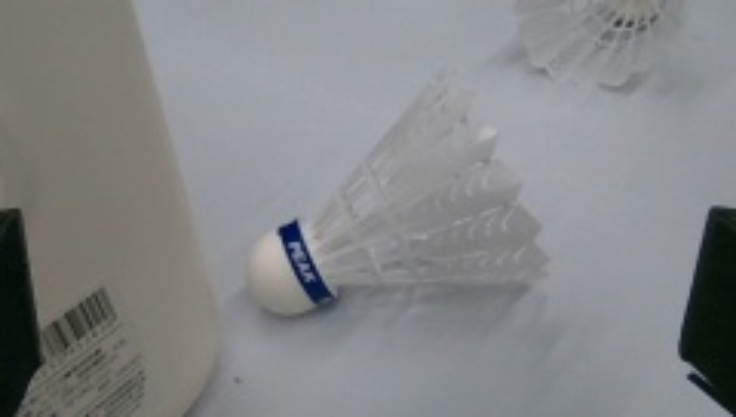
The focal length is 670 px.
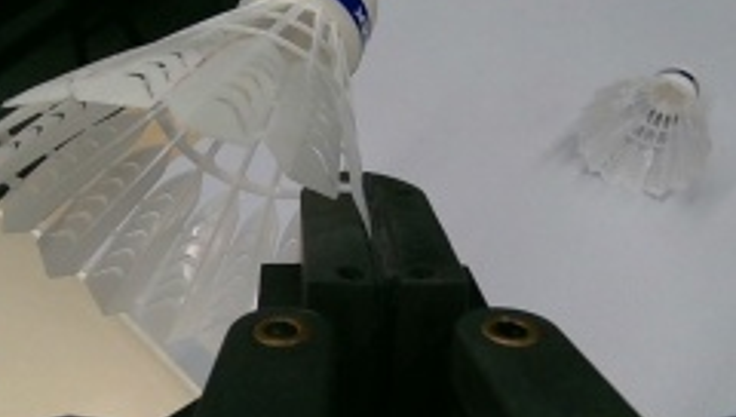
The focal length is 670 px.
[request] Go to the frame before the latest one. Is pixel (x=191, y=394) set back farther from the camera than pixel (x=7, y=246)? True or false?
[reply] True.
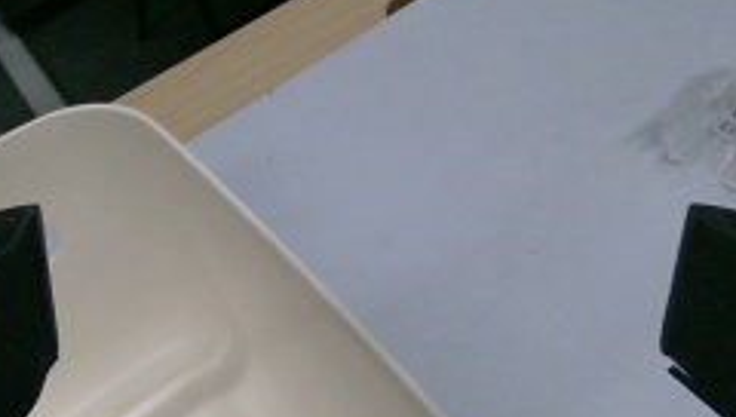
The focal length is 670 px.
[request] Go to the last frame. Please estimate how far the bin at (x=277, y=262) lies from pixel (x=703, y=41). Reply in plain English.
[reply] That's roughly 0.366 meters.
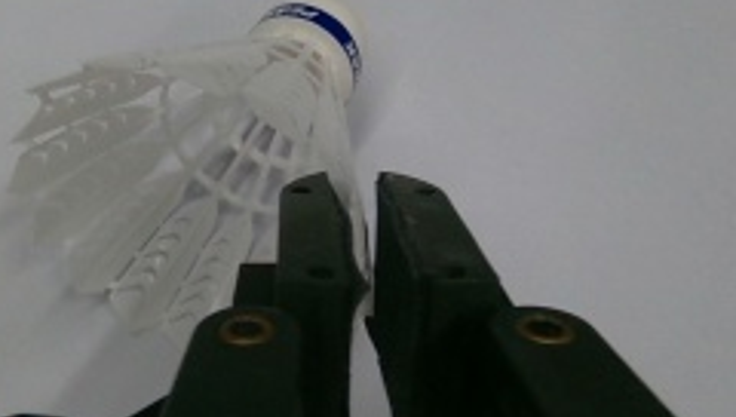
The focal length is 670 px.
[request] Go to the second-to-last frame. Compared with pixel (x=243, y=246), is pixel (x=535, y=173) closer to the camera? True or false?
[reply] False.
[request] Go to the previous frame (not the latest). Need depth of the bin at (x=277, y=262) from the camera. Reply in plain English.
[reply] The camera is 0.185 meters from the bin at (x=277, y=262).
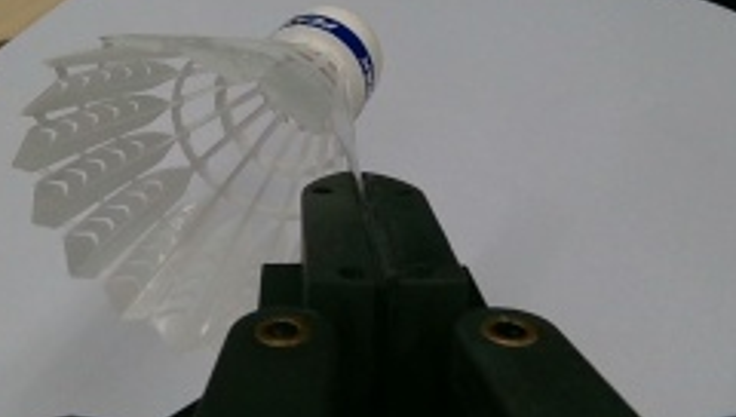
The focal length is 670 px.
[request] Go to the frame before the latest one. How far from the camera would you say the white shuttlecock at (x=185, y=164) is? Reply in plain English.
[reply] Somewhere near 0.128 meters.
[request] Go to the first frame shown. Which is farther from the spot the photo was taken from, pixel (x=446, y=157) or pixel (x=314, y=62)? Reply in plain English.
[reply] The farther one is pixel (x=314, y=62).
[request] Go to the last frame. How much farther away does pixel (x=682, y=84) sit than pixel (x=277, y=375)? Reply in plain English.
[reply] About 0.282 meters.
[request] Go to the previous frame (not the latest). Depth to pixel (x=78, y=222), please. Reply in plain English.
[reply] Pixel (x=78, y=222) sits about 0.125 meters away.
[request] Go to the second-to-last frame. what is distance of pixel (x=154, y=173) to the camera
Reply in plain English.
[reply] About 0.128 meters.
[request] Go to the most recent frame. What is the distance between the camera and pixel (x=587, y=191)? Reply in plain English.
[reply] It's 0.302 meters away.
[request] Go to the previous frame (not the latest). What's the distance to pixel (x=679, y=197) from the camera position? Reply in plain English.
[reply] Approximately 0.174 meters.
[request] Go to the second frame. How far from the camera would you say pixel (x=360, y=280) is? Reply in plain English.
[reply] Somewhere near 0.082 meters.
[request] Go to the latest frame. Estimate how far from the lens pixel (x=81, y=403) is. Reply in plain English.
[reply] Roughly 0.226 meters from the viewpoint.
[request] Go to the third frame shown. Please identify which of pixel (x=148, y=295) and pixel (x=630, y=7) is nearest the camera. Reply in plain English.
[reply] Pixel (x=148, y=295), I think.
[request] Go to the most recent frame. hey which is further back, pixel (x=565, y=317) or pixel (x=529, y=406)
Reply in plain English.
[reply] Pixel (x=565, y=317) is deeper.
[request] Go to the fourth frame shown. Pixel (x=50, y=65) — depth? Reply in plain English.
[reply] About 0.149 meters from the camera.
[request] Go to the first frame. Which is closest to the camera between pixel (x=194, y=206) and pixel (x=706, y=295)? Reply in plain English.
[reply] Pixel (x=706, y=295) is closer to the camera.
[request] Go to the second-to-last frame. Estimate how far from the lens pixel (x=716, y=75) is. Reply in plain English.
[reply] Somewhere near 0.197 meters.
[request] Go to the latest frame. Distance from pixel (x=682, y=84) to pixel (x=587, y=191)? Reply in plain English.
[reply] Around 0.093 meters, point to point.
